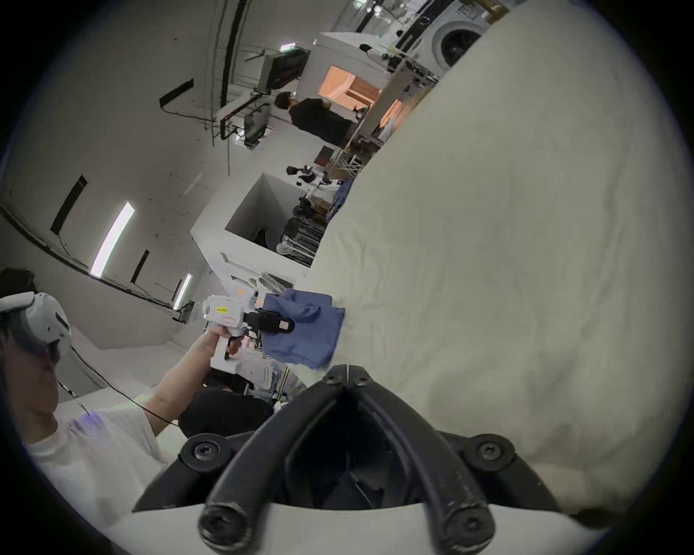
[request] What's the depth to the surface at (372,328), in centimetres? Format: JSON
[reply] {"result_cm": 30.7}
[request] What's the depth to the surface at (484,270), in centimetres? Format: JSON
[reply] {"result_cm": 16.2}
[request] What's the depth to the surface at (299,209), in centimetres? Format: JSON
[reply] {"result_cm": 496.8}
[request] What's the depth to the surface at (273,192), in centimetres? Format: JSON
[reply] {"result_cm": 526.3}
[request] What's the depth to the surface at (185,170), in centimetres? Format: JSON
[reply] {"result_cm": 469.7}
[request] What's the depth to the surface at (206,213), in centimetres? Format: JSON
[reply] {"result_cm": 391.2}
